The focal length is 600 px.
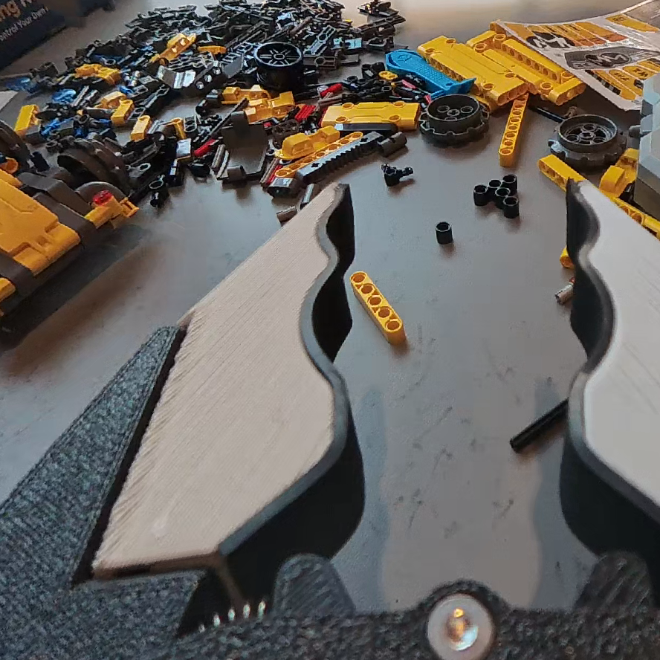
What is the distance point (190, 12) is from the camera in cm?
51.9

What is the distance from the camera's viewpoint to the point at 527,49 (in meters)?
0.336

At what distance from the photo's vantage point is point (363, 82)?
378 millimetres

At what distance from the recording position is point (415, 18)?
445 millimetres

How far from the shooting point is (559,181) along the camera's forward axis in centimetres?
27.3
